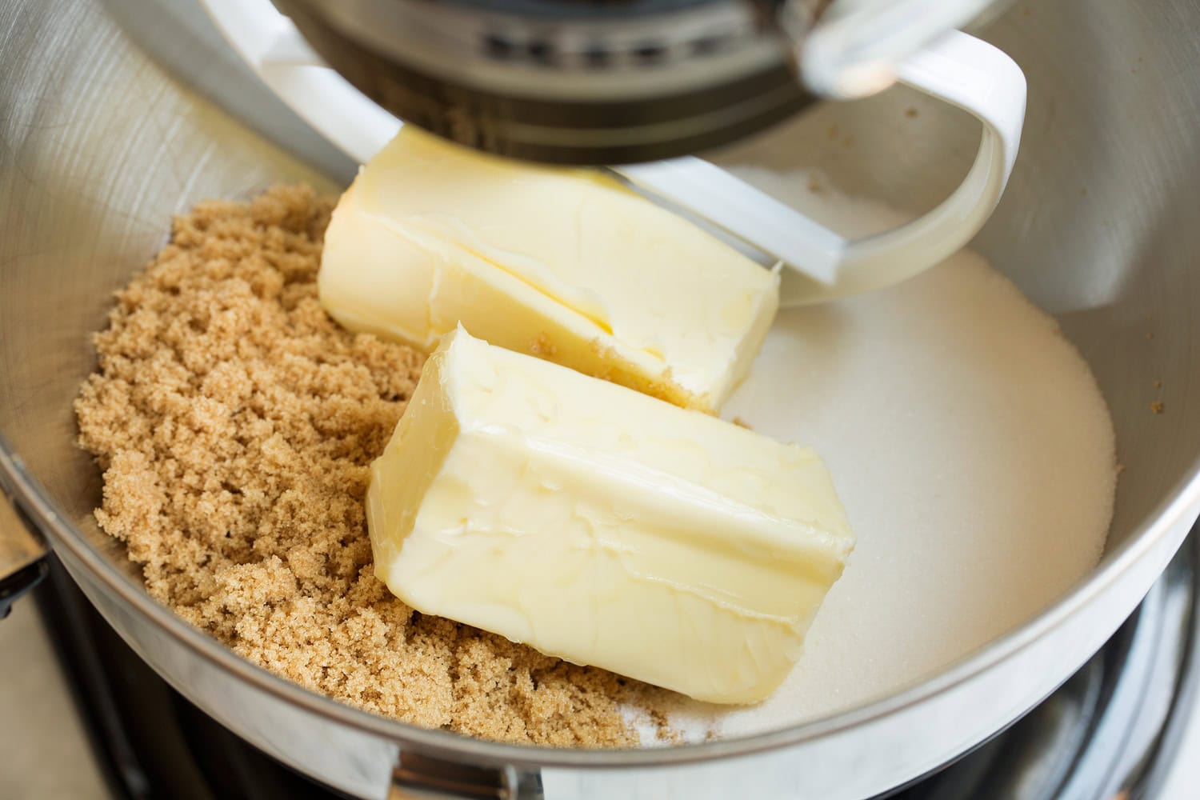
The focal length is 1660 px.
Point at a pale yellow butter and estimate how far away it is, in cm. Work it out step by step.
Location: (605, 524)
Opposite edges: (386, 452), (821, 596)
Apparent span = sqrt((821 - 386)^2 + (596 - 452)^2) = 458 px
True span ≈ 7.5 cm
Depth = focal length * true span / apparent span = 1660 * 7.5 / 458 = 27.2 cm
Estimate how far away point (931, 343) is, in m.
0.332
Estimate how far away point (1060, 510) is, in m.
0.307
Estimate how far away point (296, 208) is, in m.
0.332
